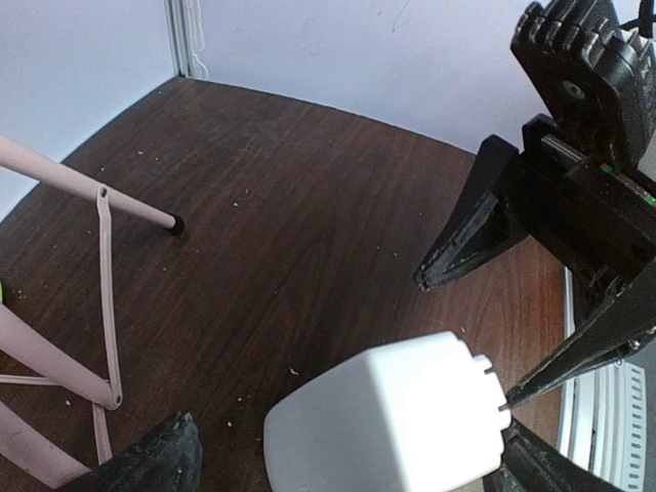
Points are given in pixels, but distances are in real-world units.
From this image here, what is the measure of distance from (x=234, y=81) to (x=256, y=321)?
53.1cm

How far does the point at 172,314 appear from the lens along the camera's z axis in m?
0.28

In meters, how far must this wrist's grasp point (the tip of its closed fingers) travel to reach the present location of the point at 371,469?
0.03

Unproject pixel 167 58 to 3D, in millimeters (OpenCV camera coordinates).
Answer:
(-331, -387, 546)

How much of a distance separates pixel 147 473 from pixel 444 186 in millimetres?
427

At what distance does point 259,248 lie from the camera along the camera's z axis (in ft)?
1.10

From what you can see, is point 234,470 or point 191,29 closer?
point 234,470

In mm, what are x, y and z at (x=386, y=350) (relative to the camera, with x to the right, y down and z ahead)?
(12, 22, 78)

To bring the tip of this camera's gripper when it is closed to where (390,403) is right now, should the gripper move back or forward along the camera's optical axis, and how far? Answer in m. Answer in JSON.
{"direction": "back", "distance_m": 0.023}

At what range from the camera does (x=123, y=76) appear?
18.43 inches

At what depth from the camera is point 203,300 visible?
0.30 metres

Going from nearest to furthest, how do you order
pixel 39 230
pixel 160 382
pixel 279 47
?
1. pixel 160 382
2. pixel 39 230
3. pixel 279 47

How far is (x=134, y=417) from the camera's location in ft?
0.74

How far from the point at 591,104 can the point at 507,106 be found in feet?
1.57

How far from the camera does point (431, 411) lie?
70 mm

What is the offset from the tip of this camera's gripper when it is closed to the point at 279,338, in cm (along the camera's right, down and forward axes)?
(-4.9, 1.6, 19.0)

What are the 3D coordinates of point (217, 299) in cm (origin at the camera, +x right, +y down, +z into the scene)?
(-10.7, 3.9, 29.8)

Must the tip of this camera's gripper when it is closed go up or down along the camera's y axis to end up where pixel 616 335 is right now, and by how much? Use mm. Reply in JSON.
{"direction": "up", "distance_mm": 26}

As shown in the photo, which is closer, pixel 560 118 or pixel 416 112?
pixel 560 118

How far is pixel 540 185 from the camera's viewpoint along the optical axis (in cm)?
14.4

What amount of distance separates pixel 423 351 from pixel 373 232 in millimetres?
289

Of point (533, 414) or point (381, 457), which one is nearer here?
point (381, 457)

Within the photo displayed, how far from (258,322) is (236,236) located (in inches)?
3.96

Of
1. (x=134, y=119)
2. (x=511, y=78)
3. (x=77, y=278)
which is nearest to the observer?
(x=77, y=278)

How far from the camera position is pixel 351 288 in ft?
1.05

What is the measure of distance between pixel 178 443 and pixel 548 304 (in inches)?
14.54

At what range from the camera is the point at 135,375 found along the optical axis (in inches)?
9.68
